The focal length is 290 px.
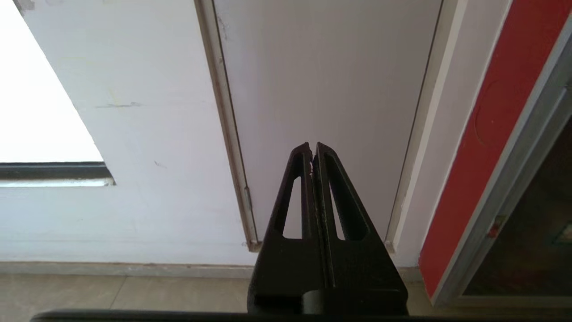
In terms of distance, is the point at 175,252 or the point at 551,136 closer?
the point at 551,136

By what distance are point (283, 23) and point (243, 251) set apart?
34.60 inches

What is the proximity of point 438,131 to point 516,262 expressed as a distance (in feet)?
1.456

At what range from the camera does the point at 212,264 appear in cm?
126.5

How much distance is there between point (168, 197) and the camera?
1022mm

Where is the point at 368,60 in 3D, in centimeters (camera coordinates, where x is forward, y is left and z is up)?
(70.9, -20.4, 25.5)

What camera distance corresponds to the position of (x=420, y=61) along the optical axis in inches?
27.64

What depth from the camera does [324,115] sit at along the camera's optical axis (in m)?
0.812

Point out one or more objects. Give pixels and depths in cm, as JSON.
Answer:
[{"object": "red edge strip", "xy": [482, 133], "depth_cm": 68.6}]

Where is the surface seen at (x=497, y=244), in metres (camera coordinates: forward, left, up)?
(0.764, -0.565, -0.213)

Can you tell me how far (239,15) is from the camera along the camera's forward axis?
0.665 metres

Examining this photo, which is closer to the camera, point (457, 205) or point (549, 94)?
point (549, 94)

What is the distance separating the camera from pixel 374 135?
0.839 metres

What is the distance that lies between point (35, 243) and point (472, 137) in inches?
68.47

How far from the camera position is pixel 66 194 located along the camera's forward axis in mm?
1063

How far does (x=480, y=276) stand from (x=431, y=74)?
62.4cm

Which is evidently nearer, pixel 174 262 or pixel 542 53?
pixel 542 53

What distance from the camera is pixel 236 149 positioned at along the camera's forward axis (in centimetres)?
90.5
